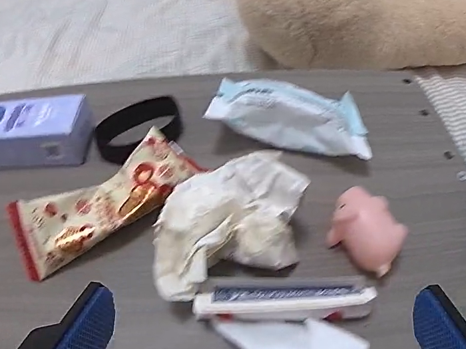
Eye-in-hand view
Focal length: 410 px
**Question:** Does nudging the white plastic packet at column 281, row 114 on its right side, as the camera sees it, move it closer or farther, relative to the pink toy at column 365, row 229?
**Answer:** farther

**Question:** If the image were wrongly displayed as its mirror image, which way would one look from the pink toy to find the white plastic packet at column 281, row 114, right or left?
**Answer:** right

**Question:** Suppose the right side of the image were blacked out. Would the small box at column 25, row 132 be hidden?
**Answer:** no

